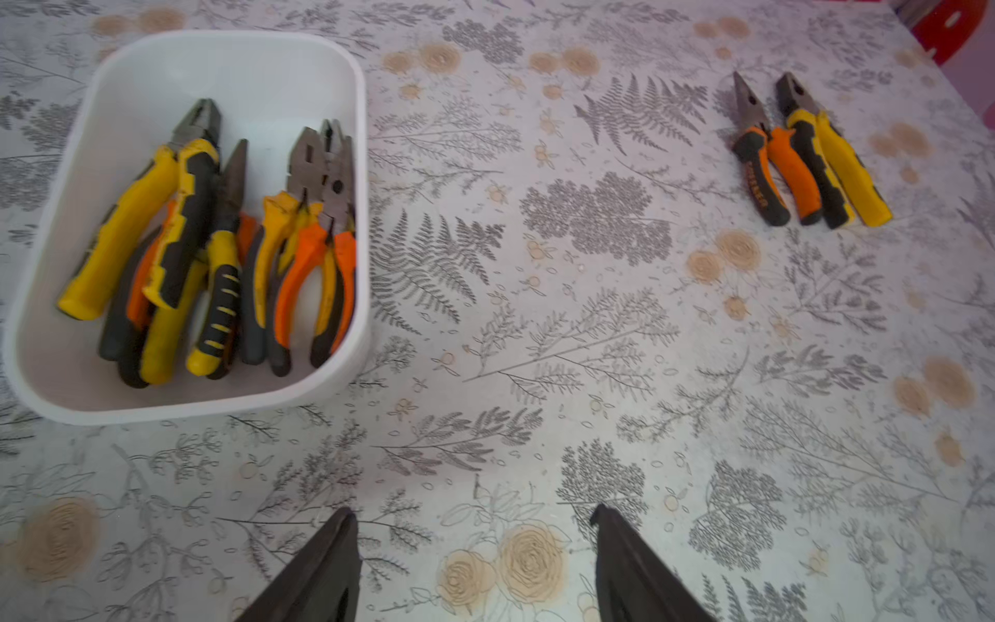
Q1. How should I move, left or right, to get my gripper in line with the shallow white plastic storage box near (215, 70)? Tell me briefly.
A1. Left, I think.

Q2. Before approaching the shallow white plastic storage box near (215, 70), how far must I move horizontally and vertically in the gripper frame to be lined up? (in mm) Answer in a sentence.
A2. It's 196 millimetres to the left and 127 millimetres up.

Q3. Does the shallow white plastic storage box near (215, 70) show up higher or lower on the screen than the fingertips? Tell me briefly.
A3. In the picture, the shallow white plastic storage box near (215, 70) appears higher than the fingertips.

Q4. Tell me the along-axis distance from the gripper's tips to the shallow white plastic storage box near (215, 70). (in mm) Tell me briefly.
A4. Close to 241 millimetres.

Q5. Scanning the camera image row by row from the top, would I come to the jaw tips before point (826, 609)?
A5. Yes.

